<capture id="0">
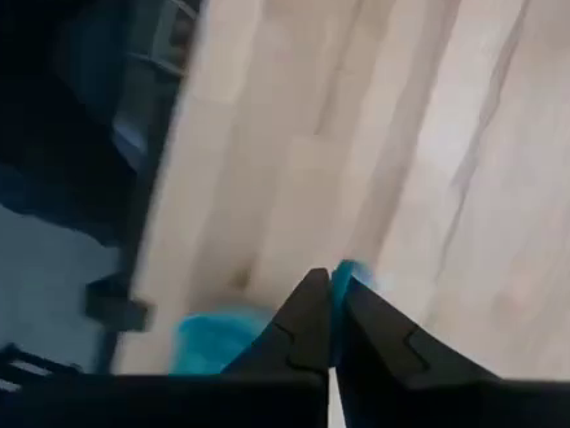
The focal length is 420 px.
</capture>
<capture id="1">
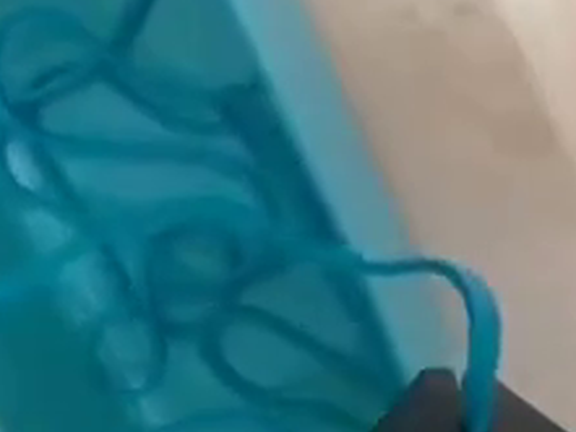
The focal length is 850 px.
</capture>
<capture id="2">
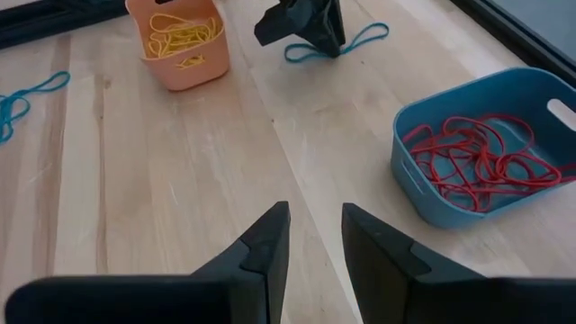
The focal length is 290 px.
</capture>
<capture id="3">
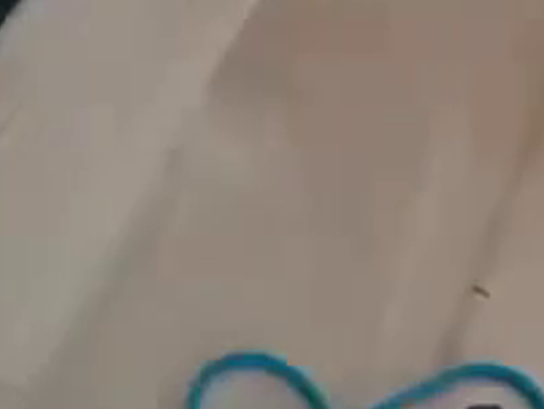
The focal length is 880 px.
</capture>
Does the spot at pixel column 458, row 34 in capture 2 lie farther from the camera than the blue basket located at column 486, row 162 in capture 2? yes
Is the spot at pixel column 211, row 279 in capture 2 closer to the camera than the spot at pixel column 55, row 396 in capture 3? yes
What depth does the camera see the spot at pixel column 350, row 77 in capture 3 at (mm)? 201 millimeters
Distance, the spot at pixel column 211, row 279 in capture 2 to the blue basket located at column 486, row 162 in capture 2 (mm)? 296 millimeters
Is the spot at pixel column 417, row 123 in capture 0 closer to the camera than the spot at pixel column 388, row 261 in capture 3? no
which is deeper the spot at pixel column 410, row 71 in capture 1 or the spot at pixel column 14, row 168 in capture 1 the spot at pixel column 14, row 168 in capture 1
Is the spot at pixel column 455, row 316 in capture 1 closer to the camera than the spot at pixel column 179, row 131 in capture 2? yes
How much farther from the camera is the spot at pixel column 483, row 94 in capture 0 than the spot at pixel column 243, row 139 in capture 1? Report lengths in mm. 103 millimeters
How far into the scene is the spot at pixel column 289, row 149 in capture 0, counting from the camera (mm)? 317 millimeters
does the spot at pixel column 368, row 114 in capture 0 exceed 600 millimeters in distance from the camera no
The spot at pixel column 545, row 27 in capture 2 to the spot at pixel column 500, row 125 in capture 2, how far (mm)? 195 millimeters
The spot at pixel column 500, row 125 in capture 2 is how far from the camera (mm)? 289 millimeters
